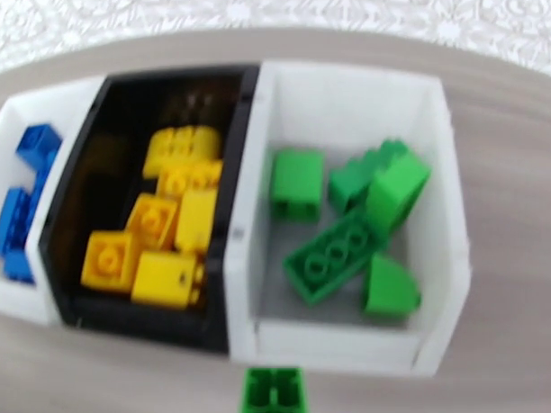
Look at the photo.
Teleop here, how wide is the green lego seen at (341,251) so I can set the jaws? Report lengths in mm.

I'd put it at 33 millimeters.

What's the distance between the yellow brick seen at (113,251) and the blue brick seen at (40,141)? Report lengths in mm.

Roughly 150 millimeters in a straight line.

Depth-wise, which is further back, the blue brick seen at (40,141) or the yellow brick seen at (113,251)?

The more distant is the blue brick.

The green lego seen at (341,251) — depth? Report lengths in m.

That's 0.235 meters.

